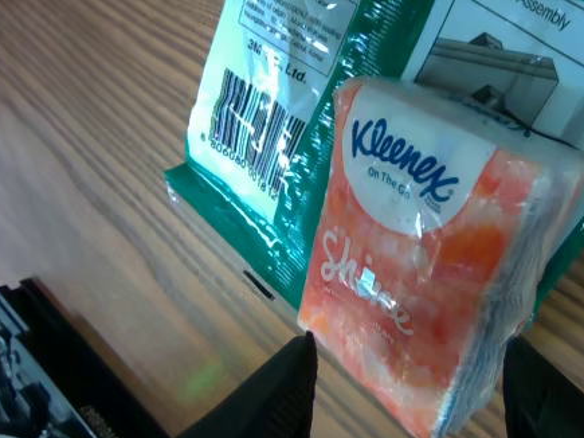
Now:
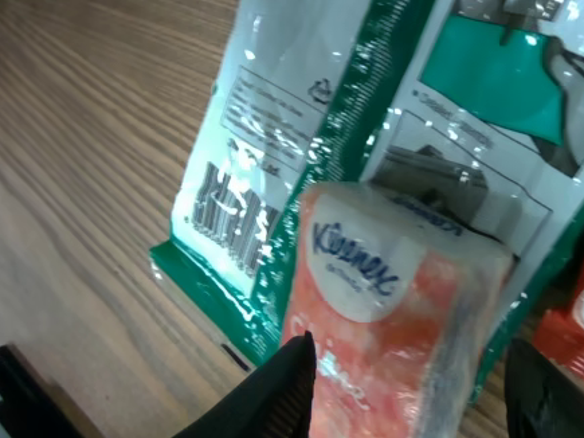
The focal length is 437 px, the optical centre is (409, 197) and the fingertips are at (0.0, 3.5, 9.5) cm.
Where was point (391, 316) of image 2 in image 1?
[447, 226]
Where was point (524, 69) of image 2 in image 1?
out of view
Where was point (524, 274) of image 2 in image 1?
out of view
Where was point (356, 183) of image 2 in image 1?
[398, 81]
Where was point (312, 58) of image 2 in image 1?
out of view
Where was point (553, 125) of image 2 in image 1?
out of view
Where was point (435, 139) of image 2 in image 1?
[493, 24]
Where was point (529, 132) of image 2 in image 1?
out of view
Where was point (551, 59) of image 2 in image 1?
out of view
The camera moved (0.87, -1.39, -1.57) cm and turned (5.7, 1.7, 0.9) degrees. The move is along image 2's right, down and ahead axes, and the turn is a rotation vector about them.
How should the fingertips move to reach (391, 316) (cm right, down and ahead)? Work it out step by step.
Match in image 1: (447, 226)
Lens distortion: small
Corrected for the turn = (447, 226) rotated by (-5.7, -1.7, -0.9) degrees = (435, 269)
Disparity in y = 269 - 316 = -47 px
Pixels from centre = 269 - 197 = 72 px
Depth = (focal length * move down - pixels from centre * move ahead) / disparity = (437 * (-1.39) - 72 * (-1.57)) / (-47) = (-607.43 - (-113.04)) / (-47) = -494.39 / (-47) = 10.5 cm
Right of the camera = (x - centre x) * depth / focal length = (391 - 409) * 10.5 / 437 = -0.4 cm
Down from the camera = (y - centre y) * depth / focal length = (316 - 197) * 10.5 / 437 = 2.9 cm
From the fingertips = (right, down, depth) - fingertips = (-0.4, 2.9, 10.5) - (0.0, 3.5, 9.5) = (-0.4, -0.6, 1.0) cm
Between the fingers? maybe
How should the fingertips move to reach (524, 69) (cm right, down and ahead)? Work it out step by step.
Match in image 1: out of view, so can't triangulate
Depth ~ 10.4 cm
Right of the camera = (x - centre x) * depth / focal length = (524 - 409) * 10.4 / 437 = 2.7 cm
Down from the camera = (y - centre y) * depth / focal length = (69 - 197) * 10.4 / 437 = -3.0 cm
From the fingertips = (right, down, depth) - fingertips = (2.7, -3.0, 10.4) - (0.0, 3.5, 9.5) = (2.7, -6.5, 0.9) cm
Between the fingers? no
